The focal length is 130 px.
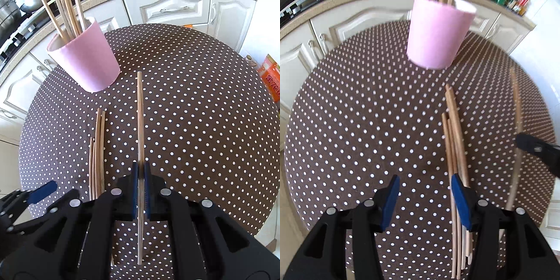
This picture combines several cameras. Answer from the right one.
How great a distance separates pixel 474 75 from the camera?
0.193 meters

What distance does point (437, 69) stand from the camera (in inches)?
7.17

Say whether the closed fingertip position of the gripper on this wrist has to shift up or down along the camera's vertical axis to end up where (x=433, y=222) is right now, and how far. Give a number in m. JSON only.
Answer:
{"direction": "down", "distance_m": 0.053}

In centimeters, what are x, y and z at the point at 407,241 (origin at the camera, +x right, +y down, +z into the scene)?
(-1.5, 11.5, 11.8)

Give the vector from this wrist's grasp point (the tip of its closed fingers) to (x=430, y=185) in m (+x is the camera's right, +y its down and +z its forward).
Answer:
(0.007, 0.011, 0.008)

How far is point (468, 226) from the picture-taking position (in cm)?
6.3

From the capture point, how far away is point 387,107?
0.155 meters

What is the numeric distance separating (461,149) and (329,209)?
0.140 m

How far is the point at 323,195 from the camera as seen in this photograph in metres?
0.116

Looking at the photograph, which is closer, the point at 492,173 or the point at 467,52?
the point at 492,173

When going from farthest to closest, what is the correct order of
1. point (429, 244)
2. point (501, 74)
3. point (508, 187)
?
1. point (501, 74)
2. point (508, 187)
3. point (429, 244)

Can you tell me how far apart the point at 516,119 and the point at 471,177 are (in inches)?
5.38

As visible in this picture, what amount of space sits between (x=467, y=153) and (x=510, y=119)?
0.106 m

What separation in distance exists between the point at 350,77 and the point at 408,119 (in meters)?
0.112

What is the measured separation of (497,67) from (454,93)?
0.150 metres

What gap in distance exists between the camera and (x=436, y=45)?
140mm

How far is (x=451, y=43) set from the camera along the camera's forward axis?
137 millimetres

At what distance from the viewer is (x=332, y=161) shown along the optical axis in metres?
0.129

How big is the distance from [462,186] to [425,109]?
0.335 ft

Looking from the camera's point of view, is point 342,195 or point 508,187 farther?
point 508,187

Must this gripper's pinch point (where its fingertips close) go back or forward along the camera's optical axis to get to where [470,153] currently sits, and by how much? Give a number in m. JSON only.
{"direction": "forward", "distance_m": 0.024}

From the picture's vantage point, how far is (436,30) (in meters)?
0.116

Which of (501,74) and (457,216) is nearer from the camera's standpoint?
(457,216)

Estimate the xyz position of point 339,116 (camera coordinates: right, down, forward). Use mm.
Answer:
(-101, -30, 143)

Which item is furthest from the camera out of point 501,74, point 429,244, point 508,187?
point 501,74

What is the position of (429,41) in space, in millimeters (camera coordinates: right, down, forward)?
(10, -127, 136)

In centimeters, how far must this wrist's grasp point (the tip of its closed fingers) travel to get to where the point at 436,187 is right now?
2.1
